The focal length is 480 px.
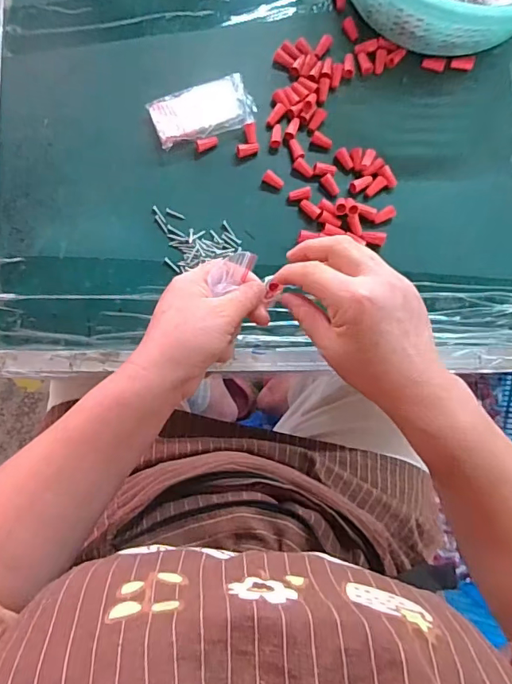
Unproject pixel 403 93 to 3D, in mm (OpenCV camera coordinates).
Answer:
(152, -268, 525)

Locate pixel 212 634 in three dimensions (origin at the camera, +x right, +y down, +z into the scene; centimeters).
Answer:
(-2.0, 11.7, 19.5)

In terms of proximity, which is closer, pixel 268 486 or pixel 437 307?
pixel 268 486

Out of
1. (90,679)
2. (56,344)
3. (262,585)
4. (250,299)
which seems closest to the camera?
(90,679)

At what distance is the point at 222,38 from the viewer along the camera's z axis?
50.1cm

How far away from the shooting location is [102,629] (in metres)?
0.200

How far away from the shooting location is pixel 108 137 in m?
0.470

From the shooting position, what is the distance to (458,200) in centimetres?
51.6

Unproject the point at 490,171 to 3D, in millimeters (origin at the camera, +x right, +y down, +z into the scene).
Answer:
(237, -179, 524)

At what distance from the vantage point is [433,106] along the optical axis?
1.731 ft

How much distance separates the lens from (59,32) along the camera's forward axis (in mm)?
485

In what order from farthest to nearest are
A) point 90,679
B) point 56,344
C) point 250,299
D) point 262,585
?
point 56,344, point 250,299, point 262,585, point 90,679

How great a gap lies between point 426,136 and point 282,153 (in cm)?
15.3

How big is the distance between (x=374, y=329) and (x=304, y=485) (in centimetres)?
15.9

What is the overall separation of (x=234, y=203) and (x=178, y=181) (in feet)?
0.206

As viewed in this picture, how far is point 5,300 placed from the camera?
455mm

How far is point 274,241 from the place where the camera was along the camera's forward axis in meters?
0.485

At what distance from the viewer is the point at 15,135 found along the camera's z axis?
1.541 ft

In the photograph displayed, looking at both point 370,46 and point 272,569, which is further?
point 370,46

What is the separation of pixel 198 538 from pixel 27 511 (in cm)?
11.6

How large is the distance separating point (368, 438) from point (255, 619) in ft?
1.310

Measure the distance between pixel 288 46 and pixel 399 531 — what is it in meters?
0.519

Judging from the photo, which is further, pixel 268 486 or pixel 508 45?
pixel 508 45
